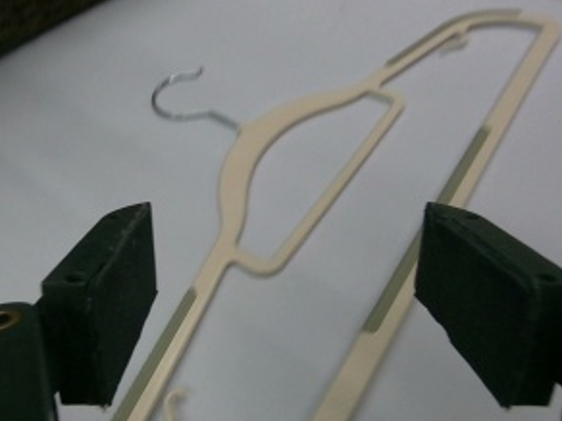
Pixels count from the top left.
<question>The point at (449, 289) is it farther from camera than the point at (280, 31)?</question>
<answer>No</answer>
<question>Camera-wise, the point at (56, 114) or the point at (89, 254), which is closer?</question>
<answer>The point at (89, 254)</answer>
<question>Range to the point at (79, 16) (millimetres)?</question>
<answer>355 mm</answer>
